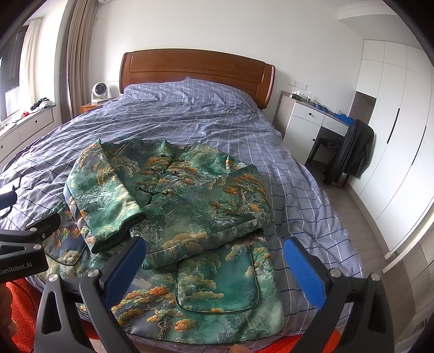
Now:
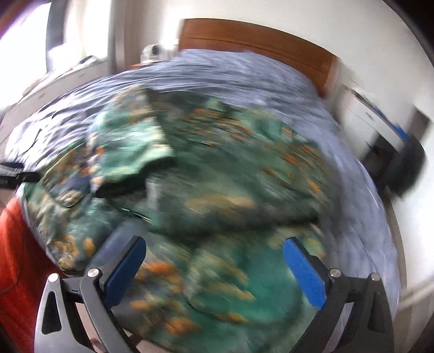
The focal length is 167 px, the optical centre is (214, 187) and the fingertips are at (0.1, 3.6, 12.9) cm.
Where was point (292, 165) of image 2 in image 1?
[233, 195]
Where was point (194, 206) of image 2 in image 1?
[169, 246]
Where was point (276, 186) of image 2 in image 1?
[224, 216]
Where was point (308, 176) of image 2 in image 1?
[248, 200]
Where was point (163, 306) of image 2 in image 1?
[167, 314]
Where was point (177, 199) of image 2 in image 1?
[155, 244]
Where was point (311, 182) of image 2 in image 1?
[251, 204]
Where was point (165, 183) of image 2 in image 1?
[143, 233]
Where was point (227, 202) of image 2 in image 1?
[190, 237]
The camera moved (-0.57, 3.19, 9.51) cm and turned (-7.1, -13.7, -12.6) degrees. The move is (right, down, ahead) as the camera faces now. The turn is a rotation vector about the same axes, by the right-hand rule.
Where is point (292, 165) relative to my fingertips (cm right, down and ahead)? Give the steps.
In image 1: (233, 195)
Lens distortion: too large to triangulate
Depth ≈ 29.2 cm
Right of the camera ≈ 14.9 cm
Down from the camera ≈ -4.3 cm
Offset = (right, down, depth) − fingertips = (14.9, -4.3, 29.2) − (0.1, 3.6, 12.9) = (14.8, -7.9, 16.3) cm
Between the fingers? no
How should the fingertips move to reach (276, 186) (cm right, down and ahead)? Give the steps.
In image 1: (224, 216)
Lens distortion: too large to triangulate
Depth ≈ 25.5 cm
Right of the camera ≈ 10.0 cm
Down from the camera ≈ -0.1 cm
Offset = (right, down, depth) − fingertips = (10.0, -0.1, 25.5) − (0.1, 3.6, 12.9) = (9.9, -3.7, 12.6) cm
Between the fingers? no
